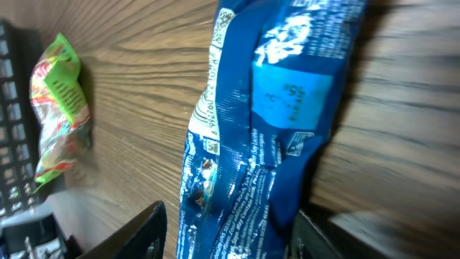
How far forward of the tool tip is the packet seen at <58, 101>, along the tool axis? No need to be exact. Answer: about 15 cm
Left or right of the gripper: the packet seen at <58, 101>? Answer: left
